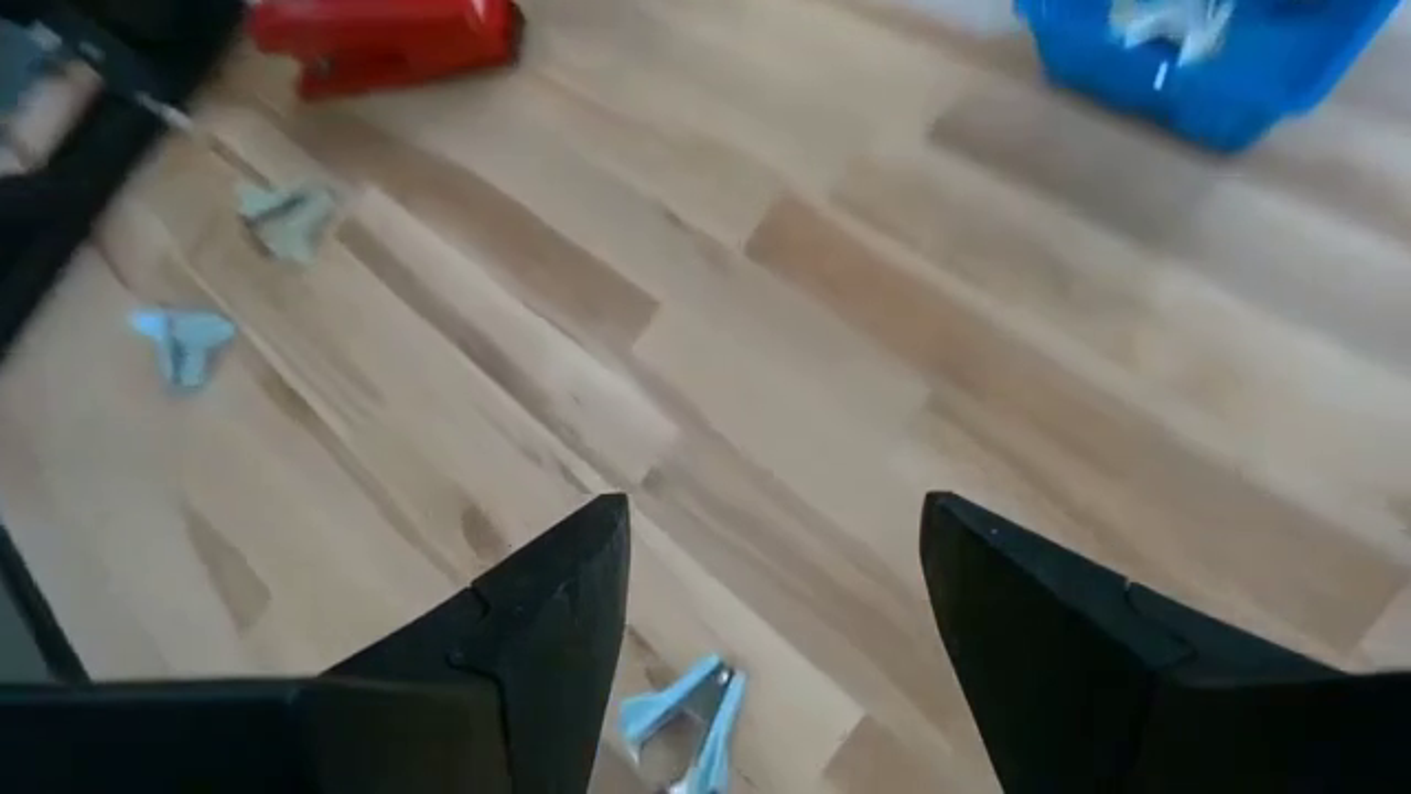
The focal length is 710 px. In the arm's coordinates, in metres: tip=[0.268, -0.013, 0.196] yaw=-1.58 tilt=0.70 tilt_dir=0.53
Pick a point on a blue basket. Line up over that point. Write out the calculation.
Blue basket: pixel (1295, 40)
Spot straight below the gripper: (941, 546)
Offset right in the picture: about 0.152 m
Offset up in the picture: about 0.203 m
Picture right, in the arm's axes = (cos(yaw), sin(yaw)) = (cos(-1.58), sin(-1.58)) = (-0.009, -1.000)
Picture up, in the arm's axes = (-sin(yaw), cos(yaw)) = (1.000, -0.009)
Move = offset right * picture right + offset up * picture up = 0.152 * (-0.009, -1.000) + 0.203 * (1.000, -0.009) = (0.202, -0.154) m
New position = tip + move = (0.268, -0.013) + (0.202, -0.154) = (0.470, -0.167) m
Distance to move = sqrt(0.202^2 + (-0.154)^2) = 0.254 m
Lined up to begin with (within 0.02 m)? 0.254 >= 0.02, so no
